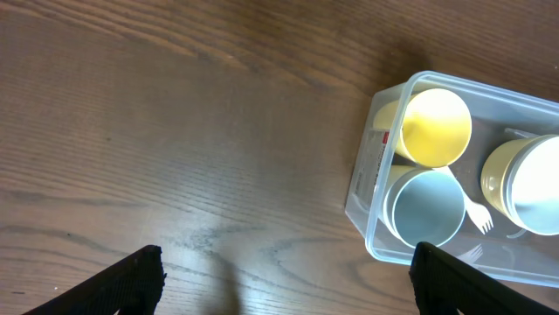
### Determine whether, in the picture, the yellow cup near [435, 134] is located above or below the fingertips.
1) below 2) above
2

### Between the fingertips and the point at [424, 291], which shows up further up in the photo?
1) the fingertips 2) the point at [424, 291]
1

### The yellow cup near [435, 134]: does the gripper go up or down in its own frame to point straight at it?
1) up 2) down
2

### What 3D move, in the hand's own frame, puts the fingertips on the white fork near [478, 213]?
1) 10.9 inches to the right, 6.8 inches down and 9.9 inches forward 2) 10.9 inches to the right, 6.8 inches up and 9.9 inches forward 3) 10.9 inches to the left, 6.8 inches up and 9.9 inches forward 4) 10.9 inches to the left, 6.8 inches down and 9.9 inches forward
1

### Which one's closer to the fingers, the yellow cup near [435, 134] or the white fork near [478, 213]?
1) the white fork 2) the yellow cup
2

